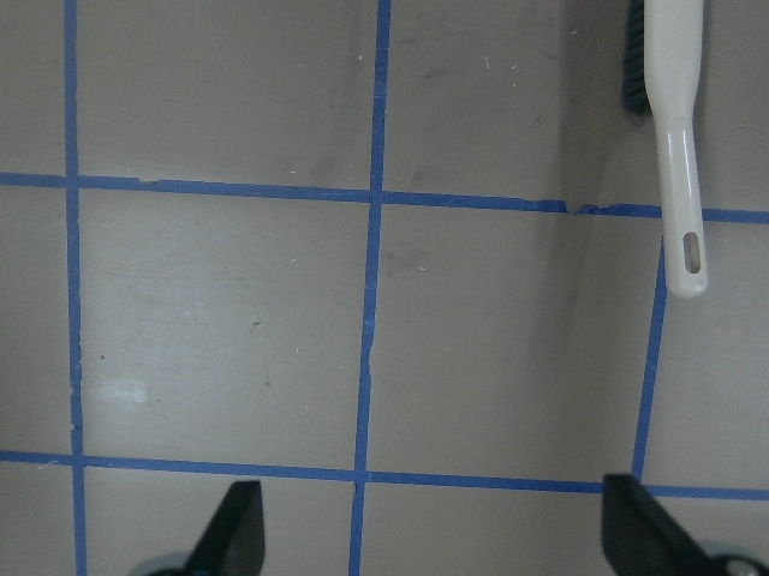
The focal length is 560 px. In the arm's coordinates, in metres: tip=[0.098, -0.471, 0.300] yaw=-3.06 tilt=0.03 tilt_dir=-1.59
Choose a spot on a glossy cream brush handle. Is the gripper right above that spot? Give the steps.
Glossy cream brush handle: at (671, 21)
Going straight down, the gripper lands at: (403, 330)
Gap right in the picture ≈ 0.182 m
Gap up in the picture ≈ 0.217 m
Picture right, in the arm's axes = (cos(yaw), sin(yaw)) = (cos(-3.06), sin(-3.06)) = (-0.997, -0.082)
Picture up, in the arm's axes = (-sin(yaw), cos(yaw)) = (0.082, -0.997)
Move = gap right × picture right + gap up × picture up = 0.182 × (-0.997, -0.082) + 0.217 × (0.082, -0.997) = (-0.164, -0.231) m
Target = tip + move = (0.098, -0.471) + (-0.164, -0.231) = (-0.066, -0.702) m
Distance to move = √((-0.164)² + (-0.231)²) = 0.283 m
Lined up (within 0.02 m)? 0.283 ≥ 0.02, so no
